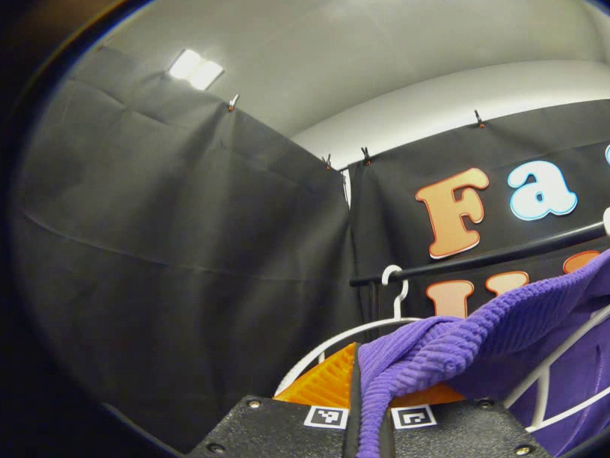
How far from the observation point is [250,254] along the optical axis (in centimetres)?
66.8

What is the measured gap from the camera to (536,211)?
43.8 cm

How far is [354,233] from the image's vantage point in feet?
3.198

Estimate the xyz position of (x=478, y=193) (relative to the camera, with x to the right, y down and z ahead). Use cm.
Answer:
(54.5, -13.4, 60.6)

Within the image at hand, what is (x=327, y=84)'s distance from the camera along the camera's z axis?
5.356 ft

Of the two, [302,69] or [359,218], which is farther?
[302,69]

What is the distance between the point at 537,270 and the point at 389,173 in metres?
0.715

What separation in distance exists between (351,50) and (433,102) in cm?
77.8

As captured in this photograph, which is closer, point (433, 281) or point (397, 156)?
point (433, 281)

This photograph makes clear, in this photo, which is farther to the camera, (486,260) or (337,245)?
(337,245)

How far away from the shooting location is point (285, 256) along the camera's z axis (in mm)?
752

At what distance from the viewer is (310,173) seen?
0.965 meters

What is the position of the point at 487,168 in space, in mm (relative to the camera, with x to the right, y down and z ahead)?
(592, -240, 599)

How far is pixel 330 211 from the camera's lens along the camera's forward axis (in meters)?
0.967

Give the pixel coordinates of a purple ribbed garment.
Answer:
[493, 330]

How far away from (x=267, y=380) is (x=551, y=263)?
0.872m

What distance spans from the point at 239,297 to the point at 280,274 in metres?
0.161

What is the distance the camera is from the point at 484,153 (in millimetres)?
619

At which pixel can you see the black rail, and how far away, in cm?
[537, 243], 14.8 cm
